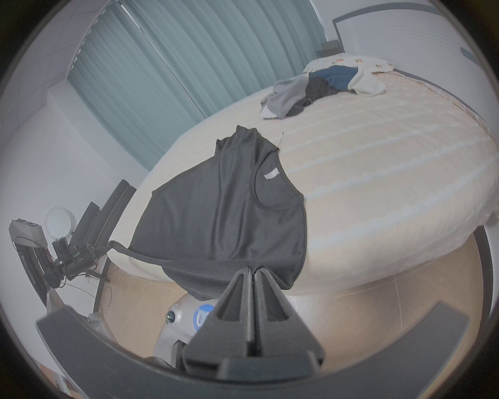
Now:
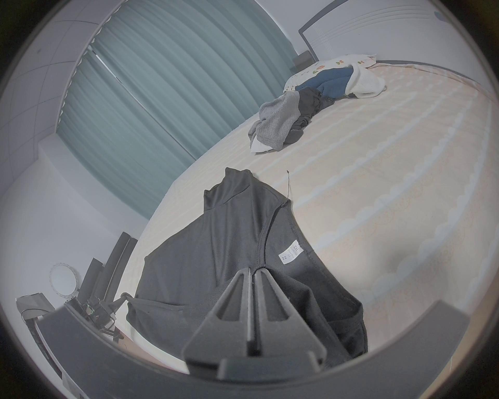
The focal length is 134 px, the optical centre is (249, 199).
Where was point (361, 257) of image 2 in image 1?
[310, 178]
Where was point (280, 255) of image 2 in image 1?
[265, 175]
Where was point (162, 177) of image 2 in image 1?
[169, 130]
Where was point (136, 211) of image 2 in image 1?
[138, 161]
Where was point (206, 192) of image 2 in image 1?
[218, 140]
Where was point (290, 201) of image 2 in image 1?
[278, 149]
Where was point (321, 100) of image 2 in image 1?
[327, 89]
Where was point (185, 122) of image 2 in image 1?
[202, 81]
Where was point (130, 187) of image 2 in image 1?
[135, 137]
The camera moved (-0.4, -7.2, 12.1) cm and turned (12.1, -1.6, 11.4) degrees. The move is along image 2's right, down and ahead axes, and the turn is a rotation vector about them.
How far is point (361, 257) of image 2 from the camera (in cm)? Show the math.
Match in image 1: (310, 178)
Lens distortion: too large to triangulate
Depth by eye ≈ 10.8 cm
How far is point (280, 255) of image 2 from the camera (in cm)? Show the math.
Match in image 1: (265, 175)
Lens distortion: small
With the camera's turn undone = (265, 175) rotated by (-12.1, 1.6, -11.4) degrees = (266, 200)
Disparity in y = 200 - 255 = -55 px
Pixels from centre = 200 - 199 = 1 px
Depth = (focal length · move down - pixels from centre · move ahead) / disparity = (134 · (-7.2) - 1 · 12.1) / (-55) = (-964.8 - 12.1) / (-55) = -976.9 / (-55) = 17.8 cm
